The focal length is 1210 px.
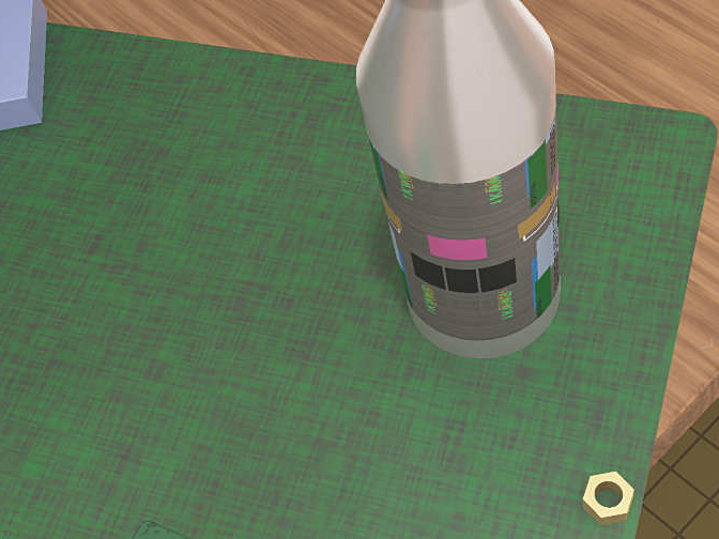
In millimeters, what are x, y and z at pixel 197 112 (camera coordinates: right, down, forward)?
(-77, -74, 572)

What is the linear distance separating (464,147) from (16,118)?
0.29 m

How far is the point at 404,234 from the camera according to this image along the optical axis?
424mm

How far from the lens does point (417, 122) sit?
364mm

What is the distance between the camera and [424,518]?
17.65 inches

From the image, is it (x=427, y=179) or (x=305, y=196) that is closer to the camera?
(x=427, y=179)

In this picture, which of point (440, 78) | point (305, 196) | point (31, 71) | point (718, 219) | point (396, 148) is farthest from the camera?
point (31, 71)

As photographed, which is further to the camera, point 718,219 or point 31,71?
point 31,71

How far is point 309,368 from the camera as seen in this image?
48.9 centimetres

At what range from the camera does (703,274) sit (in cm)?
48.5

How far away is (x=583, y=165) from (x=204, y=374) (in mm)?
185

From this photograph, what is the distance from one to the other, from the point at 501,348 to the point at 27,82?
263mm

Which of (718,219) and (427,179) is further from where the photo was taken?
(718,219)

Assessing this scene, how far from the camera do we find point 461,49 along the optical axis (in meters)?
0.35

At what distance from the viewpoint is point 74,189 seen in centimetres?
55.8

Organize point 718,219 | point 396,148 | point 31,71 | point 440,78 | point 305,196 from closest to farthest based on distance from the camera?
1. point 440,78
2. point 396,148
3. point 718,219
4. point 305,196
5. point 31,71

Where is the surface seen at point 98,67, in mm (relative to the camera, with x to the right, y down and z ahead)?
(-129, -100, 598)

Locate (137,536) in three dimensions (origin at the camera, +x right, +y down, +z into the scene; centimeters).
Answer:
(-7.8, 9.4, 42.7)

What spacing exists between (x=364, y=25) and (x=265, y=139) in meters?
0.08

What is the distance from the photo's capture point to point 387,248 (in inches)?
20.26

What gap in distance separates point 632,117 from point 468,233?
0.531 feet

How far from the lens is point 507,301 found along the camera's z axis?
1.461ft
